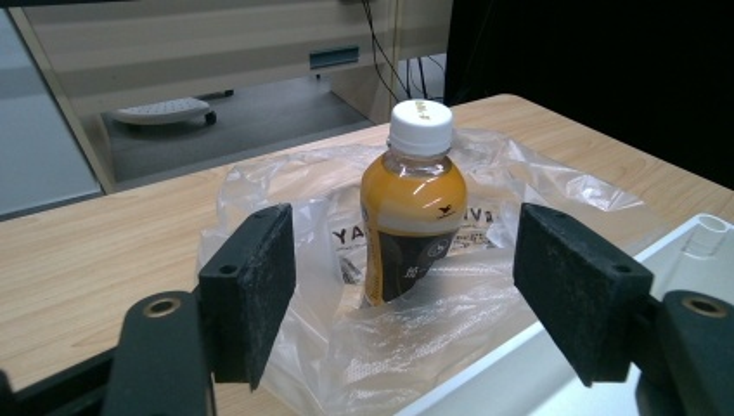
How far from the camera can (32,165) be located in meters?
1.134

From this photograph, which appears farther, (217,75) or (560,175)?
(217,75)

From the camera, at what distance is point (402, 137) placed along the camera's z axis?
17.7 cm

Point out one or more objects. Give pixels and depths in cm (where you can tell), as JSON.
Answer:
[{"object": "crumpled clear plastic bag", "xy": [553, 186]}, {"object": "orange drink bottle", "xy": [414, 208], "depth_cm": 18.5}]

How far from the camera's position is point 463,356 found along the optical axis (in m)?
0.172

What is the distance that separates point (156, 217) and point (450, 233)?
30.2 cm

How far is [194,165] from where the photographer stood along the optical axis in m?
1.523

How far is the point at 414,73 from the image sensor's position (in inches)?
70.94

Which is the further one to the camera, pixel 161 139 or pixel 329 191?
pixel 161 139

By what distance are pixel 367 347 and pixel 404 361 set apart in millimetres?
17

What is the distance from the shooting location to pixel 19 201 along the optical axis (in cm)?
117.4

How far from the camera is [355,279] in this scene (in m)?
0.313

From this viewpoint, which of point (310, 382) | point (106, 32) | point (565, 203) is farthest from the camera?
point (106, 32)

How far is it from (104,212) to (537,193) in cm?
40.9

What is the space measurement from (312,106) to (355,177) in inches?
69.06

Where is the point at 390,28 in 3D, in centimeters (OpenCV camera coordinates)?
(9.2, -72.8, 151.8)

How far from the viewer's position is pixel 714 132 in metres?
1.028

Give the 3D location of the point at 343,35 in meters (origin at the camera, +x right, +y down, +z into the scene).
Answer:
(-0.091, -0.659, 1.430)
